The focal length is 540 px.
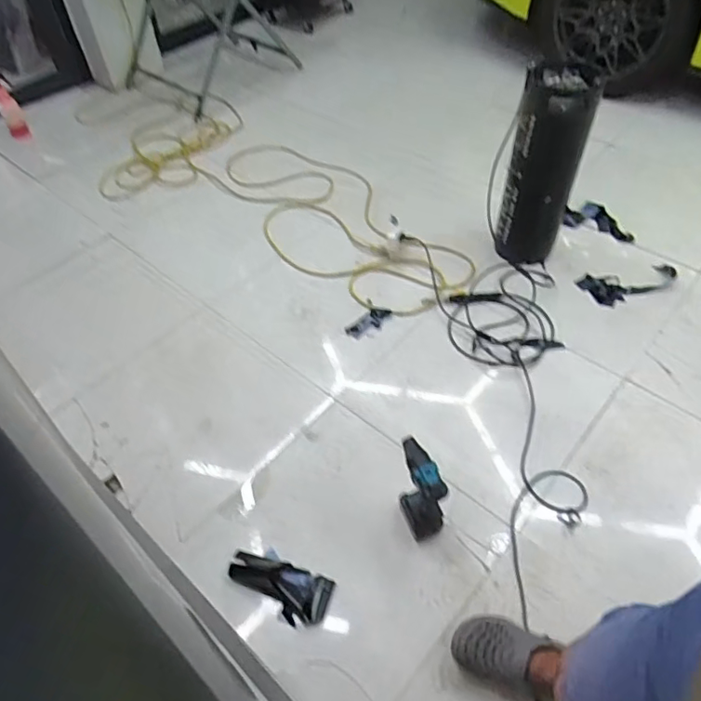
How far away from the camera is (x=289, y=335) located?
1852 millimetres

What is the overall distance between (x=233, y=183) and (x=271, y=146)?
0.981 ft

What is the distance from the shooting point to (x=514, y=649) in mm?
1082

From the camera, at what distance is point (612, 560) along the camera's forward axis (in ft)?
4.211

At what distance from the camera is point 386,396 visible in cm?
170.7

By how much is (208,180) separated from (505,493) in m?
1.894

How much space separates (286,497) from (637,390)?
1066mm

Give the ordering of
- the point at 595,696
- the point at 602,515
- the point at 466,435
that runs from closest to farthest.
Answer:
the point at 595,696 < the point at 602,515 < the point at 466,435

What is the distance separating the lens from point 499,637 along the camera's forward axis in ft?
3.597

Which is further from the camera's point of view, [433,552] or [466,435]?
[466,435]

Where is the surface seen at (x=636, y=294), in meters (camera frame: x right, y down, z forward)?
(0.984, -0.194, 1.867)

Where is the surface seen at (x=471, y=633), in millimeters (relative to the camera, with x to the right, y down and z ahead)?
(247, 577, 1105)

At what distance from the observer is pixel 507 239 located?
195.3 cm

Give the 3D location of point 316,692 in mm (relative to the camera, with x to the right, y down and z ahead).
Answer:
(-71, 713, 1133)

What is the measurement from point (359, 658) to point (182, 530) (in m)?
0.518

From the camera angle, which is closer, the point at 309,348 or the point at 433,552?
the point at 433,552

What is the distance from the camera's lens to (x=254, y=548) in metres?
1.331

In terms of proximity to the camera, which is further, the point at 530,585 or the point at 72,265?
the point at 72,265

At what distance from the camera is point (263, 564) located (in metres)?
1.298

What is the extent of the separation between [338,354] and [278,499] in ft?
1.844

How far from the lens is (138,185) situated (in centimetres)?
249.0

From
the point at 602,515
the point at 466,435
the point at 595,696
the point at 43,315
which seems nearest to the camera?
the point at 595,696

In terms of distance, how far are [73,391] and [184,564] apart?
0.768 m
